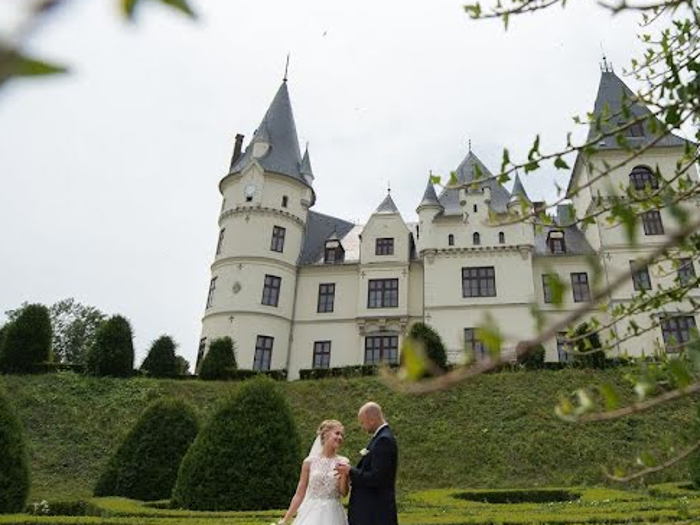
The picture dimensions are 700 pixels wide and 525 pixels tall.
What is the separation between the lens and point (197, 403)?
77.3 feet

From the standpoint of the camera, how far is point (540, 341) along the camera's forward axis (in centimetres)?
97

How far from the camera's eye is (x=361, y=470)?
6.43 m

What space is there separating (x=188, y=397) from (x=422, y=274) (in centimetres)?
1330

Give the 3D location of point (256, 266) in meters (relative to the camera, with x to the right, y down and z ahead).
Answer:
(-4.37, 0.08, 31.37)

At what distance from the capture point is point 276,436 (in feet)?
40.0

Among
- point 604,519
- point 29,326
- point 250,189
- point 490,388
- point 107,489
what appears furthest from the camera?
point 250,189

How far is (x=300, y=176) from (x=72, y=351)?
3573cm

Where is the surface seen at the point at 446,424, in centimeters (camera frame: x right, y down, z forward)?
(312, 500, 1920)

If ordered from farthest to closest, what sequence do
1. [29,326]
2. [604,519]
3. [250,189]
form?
[250,189], [29,326], [604,519]

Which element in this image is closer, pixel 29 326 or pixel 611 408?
pixel 611 408

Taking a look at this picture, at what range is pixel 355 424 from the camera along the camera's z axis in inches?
788

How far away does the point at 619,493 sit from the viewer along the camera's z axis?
13042 millimetres

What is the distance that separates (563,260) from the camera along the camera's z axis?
29.8m

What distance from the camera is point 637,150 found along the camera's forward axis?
5.71ft

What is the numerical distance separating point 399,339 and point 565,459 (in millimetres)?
14292

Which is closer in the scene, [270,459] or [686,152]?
[686,152]

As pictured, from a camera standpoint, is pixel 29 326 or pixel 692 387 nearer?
pixel 692 387

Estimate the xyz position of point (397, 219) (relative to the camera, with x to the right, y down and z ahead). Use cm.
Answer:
(273, -234, 3290)

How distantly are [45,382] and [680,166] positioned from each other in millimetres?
26880

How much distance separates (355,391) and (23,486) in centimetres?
1184

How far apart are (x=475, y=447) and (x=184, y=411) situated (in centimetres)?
810

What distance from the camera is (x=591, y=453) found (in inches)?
660
